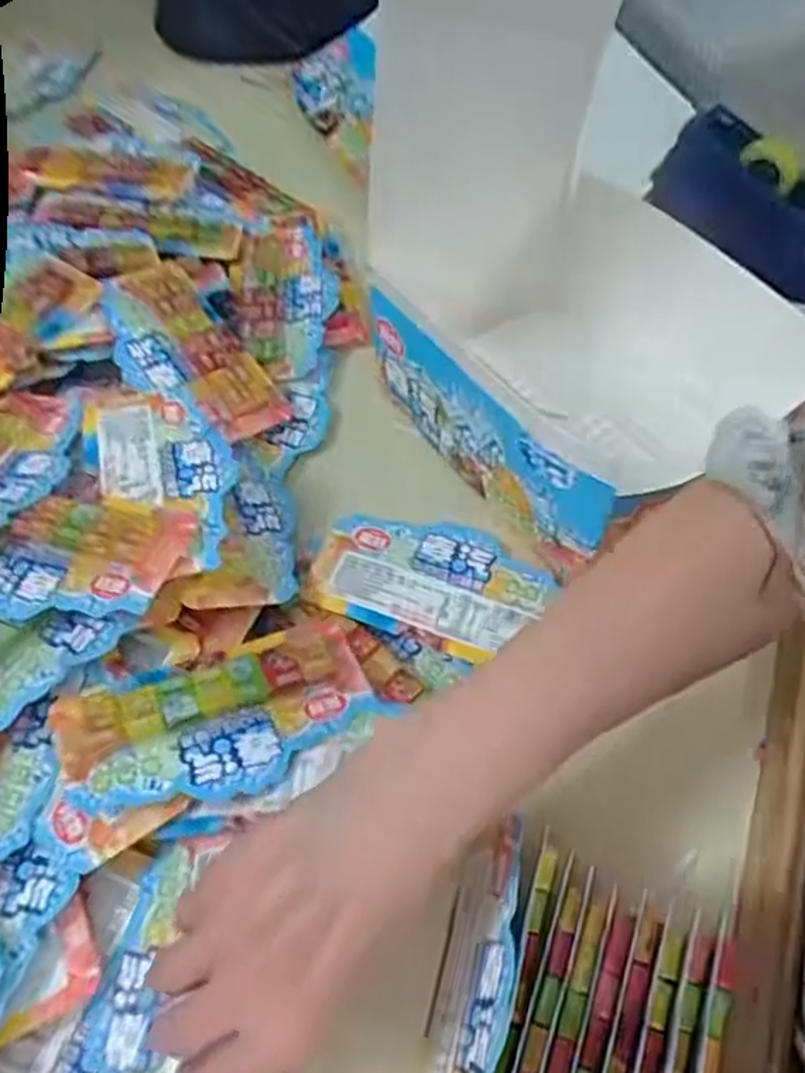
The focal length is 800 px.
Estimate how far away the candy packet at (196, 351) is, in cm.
51.6
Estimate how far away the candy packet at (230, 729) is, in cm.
38.1
